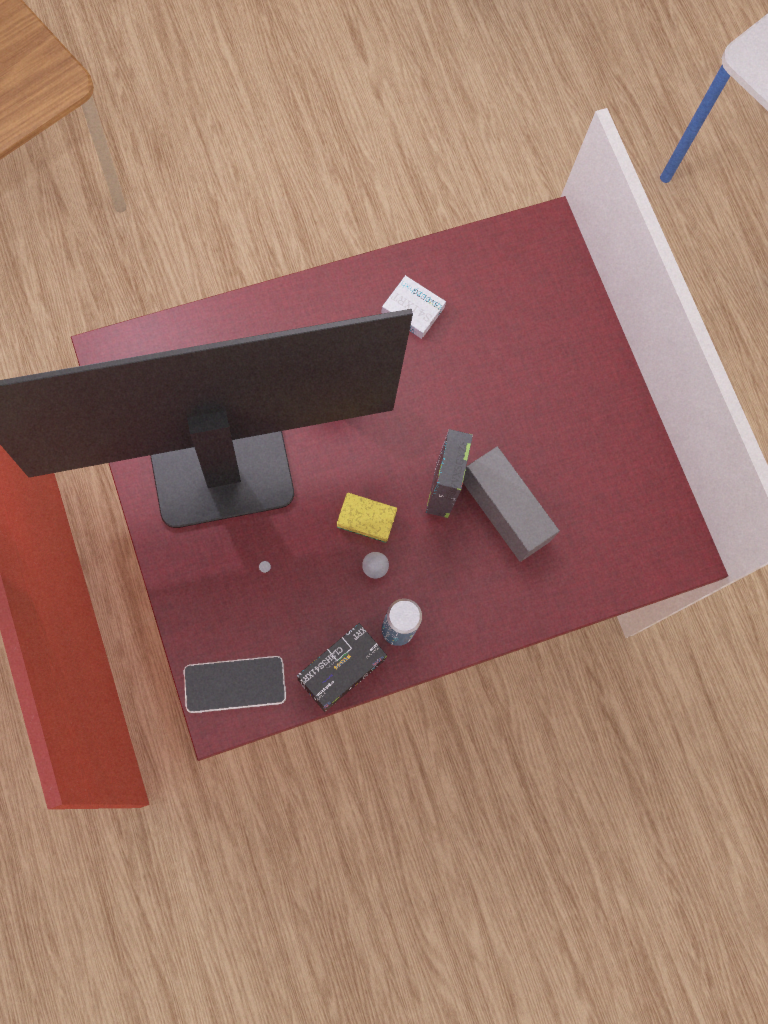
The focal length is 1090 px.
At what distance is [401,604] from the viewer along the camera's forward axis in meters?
1.63

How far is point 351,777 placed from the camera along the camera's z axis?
230.2 cm

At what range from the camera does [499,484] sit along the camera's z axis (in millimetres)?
1747

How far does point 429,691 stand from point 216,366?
3.845ft

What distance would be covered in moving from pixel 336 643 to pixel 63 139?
163.6 centimetres

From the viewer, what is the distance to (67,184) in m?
2.62

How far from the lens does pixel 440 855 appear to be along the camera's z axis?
227.3 centimetres

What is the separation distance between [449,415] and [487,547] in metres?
0.24

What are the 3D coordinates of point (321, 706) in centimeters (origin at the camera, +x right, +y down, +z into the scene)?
(-9.6, 29.9, 167.6)

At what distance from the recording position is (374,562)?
5.694 ft

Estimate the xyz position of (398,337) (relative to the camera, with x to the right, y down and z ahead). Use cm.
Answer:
(1.9, -22.7, 142.3)

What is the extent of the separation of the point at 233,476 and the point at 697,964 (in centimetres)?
141.9

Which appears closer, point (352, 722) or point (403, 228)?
point (352, 722)

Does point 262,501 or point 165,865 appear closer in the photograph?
point 262,501

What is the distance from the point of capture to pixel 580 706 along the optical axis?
2372mm

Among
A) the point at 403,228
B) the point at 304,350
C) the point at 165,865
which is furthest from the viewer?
the point at 403,228

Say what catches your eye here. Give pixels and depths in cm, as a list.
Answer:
- block (509, 504): 173.9 cm
- box (420, 304): 187.6 cm

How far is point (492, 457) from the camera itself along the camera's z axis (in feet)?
5.77
